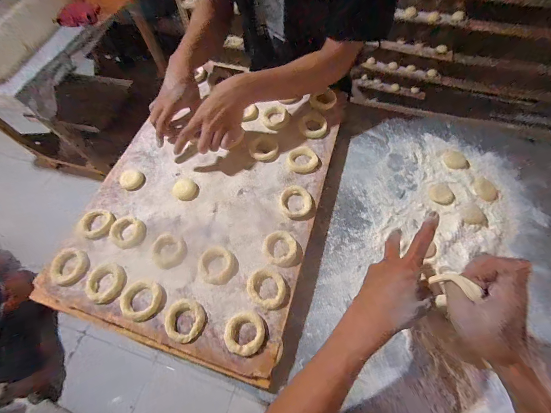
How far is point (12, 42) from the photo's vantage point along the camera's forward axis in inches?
39.53

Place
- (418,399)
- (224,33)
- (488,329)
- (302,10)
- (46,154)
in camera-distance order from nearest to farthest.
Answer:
(488,329), (418,399), (302,10), (224,33), (46,154)

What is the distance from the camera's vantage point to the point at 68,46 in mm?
1134

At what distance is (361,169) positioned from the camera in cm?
53.7

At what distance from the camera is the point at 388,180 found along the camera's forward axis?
1.718 feet

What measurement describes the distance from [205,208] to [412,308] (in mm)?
361

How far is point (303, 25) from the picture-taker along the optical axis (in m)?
0.500

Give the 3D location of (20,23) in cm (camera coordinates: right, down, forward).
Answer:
(-104.8, -75.0, 102.7)

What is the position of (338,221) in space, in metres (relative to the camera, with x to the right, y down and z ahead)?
(0.122, 0.030, 0.487)

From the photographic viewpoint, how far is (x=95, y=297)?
1.302 feet

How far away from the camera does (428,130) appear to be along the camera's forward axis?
0.575 m

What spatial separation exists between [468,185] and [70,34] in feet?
5.314

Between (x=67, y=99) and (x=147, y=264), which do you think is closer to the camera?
(x=147, y=264)

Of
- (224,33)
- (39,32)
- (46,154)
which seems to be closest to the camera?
(224,33)

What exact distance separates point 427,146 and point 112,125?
65.02 inches

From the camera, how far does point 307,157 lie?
0.507 meters

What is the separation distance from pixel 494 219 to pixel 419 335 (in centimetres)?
26.7

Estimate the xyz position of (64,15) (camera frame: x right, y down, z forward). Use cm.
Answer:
(-92.6, -83.8, 109.9)

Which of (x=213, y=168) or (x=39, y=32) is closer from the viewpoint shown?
(x=213, y=168)

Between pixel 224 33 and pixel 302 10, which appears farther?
pixel 224 33

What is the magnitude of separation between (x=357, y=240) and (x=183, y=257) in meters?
0.314

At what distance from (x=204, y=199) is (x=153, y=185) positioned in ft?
0.355

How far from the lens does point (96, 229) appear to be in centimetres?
44.7
